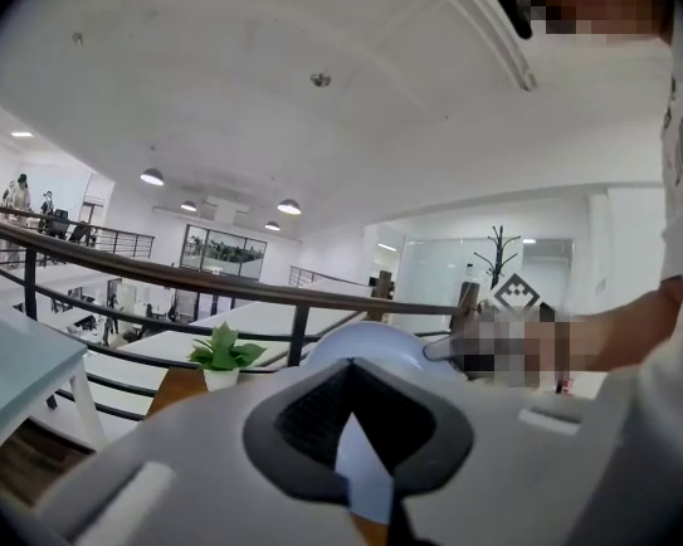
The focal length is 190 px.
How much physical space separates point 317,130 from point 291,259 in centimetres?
473.0

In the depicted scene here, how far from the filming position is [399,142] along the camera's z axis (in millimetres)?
2694

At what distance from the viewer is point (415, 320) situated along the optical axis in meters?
4.224

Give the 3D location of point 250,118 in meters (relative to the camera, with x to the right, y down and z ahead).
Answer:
(-1.642, -2.765, 2.625)

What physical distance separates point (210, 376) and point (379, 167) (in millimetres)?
3606

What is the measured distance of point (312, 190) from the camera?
195.60 inches

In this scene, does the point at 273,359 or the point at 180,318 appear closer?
the point at 273,359

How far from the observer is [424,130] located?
2250 mm

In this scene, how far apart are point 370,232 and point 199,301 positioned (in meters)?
6.274

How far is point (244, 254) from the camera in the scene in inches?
247.16

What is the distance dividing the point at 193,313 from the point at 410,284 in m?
7.095

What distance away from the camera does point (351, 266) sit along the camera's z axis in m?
4.094

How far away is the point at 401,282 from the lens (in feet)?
14.928

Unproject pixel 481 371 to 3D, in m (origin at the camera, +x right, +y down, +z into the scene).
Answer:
(0.221, 0.159, 0.242)

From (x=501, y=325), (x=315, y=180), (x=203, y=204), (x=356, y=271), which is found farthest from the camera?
(x=203, y=204)

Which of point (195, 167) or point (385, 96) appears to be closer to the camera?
point (385, 96)

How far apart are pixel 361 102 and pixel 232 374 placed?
3.261 metres

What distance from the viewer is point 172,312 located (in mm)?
5268

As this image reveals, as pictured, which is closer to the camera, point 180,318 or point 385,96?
point 385,96

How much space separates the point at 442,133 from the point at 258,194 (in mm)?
5459

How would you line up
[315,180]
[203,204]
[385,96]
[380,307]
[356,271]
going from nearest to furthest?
[380,307] → [385,96] → [356,271] → [315,180] → [203,204]

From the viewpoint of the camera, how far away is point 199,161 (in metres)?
3.847

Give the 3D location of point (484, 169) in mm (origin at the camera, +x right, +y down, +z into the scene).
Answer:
(1479, -1064, 1510)
